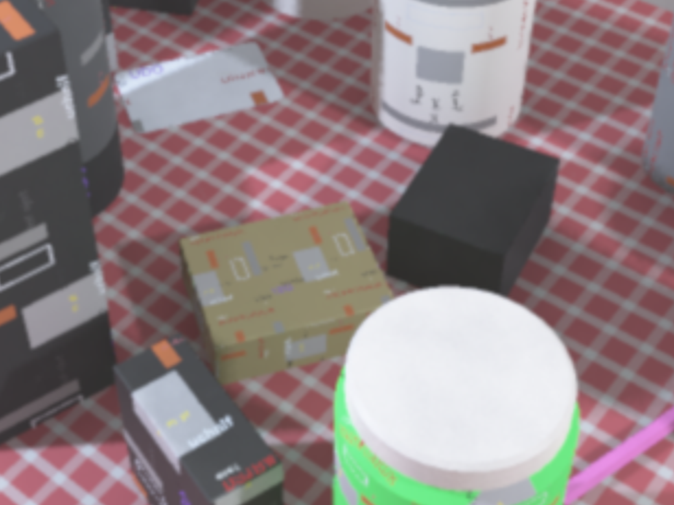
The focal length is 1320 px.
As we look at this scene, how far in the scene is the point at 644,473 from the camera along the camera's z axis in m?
0.580

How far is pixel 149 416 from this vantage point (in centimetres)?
49.4

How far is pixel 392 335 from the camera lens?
45.0cm

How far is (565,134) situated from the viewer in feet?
2.356

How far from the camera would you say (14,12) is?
17.98 inches

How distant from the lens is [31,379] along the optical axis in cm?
56.4

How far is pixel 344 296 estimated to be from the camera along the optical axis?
1.978 feet

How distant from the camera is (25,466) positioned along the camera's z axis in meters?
0.573
